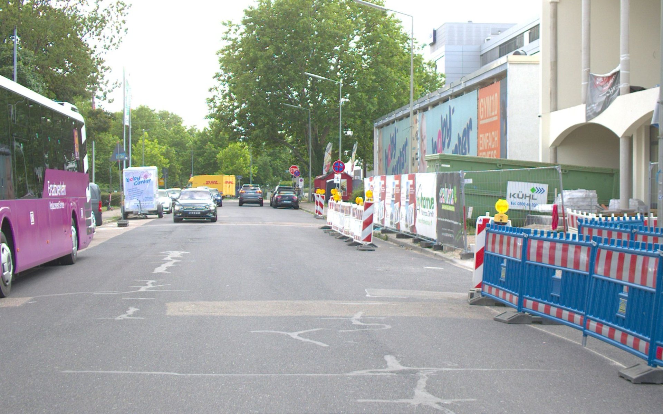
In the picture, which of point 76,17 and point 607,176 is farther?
point 76,17

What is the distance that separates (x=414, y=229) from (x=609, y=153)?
1295cm

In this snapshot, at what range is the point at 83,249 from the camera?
23.6 m

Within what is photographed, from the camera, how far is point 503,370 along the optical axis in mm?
9700

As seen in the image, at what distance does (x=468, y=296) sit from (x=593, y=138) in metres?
31.7

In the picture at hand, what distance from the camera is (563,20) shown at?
4657cm

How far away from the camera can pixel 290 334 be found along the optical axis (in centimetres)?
1190

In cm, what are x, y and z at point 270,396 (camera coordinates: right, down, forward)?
(-42, 138, 845)

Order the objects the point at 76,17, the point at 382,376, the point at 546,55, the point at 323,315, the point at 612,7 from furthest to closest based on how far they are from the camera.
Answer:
the point at 76,17, the point at 546,55, the point at 612,7, the point at 323,315, the point at 382,376

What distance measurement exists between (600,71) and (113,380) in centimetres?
3534

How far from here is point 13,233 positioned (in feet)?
55.1

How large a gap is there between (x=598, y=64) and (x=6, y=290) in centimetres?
2987

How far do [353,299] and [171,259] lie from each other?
24.9ft

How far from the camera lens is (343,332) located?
12180 mm

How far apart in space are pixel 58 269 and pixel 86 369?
11.5m

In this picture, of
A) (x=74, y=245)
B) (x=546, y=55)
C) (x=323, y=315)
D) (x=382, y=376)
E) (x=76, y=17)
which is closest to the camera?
(x=382, y=376)

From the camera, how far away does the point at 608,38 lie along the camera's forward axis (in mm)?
46782

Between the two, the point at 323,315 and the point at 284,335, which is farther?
the point at 323,315

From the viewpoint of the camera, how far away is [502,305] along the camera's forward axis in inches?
616

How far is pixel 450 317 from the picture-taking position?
45.4 feet

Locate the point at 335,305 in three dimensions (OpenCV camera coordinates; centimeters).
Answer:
(7, 127, 1476)

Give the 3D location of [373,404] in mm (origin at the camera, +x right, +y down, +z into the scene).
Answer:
(307, 1386, 8199)

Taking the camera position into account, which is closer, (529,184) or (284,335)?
(284,335)
